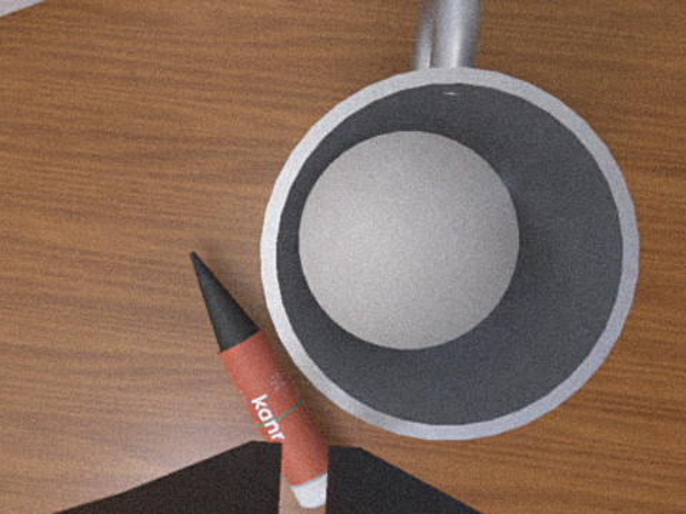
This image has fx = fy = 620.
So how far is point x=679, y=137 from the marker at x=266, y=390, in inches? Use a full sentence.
distance from point x=679, y=137 to the marker at x=266, y=390 is roughly 5.9 in
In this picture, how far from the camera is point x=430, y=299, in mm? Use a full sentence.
Point x=430, y=299 lies at roughly 197 mm from the camera.
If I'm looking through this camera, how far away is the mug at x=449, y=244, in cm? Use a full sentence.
The camera sees the mug at x=449, y=244 at a depth of 19.6 cm.
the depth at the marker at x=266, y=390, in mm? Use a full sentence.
The marker at x=266, y=390 lies at roughly 187 mm from the camera.
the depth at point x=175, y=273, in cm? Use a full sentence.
From where the picture was taken, point x=175, y=273 is about 20.1 cm away.
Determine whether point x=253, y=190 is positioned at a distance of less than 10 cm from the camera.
No.
